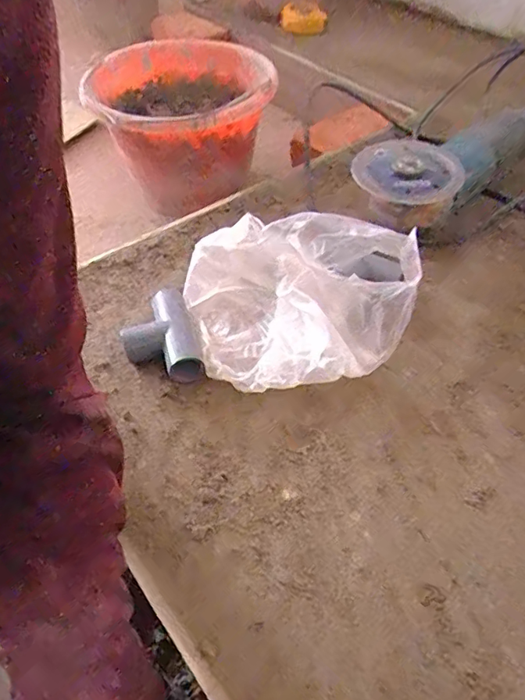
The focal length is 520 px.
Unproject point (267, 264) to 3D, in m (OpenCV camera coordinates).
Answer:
(0.004, -0.073, 0.442)

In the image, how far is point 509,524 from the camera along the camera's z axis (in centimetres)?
32.8

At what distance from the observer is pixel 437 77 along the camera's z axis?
735mm

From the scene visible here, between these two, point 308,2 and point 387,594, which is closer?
point 387,594

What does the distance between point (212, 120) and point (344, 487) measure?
43.4 cm

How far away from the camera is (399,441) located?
37.1cm

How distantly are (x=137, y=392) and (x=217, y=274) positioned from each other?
0.408 ft

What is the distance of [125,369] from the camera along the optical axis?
1.365 ft

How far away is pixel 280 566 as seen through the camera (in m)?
0.318

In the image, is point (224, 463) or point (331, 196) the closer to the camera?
point (224, 463)

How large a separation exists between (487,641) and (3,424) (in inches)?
11.70

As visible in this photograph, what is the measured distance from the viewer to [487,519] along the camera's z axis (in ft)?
1.087

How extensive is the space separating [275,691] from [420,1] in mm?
930

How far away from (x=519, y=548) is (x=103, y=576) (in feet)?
0.836

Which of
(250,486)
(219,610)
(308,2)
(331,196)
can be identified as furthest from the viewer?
(308,2)

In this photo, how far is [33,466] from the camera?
0.983 ft

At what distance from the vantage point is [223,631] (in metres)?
0.294

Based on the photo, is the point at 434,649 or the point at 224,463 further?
the point at 224,463

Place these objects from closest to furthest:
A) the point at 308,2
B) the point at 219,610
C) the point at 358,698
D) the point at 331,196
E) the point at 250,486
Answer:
the point at 358,698
the point at 219,610
the point at 250,486
the point at 331,196
the point at 308,2

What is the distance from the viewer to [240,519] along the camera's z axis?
33.8cm

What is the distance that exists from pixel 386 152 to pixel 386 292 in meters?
0.157

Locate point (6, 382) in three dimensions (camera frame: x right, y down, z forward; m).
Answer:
(-0.144, 0.018, 0.290)

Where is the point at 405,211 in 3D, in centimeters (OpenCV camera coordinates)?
(12.2, -11.9, 44.2)
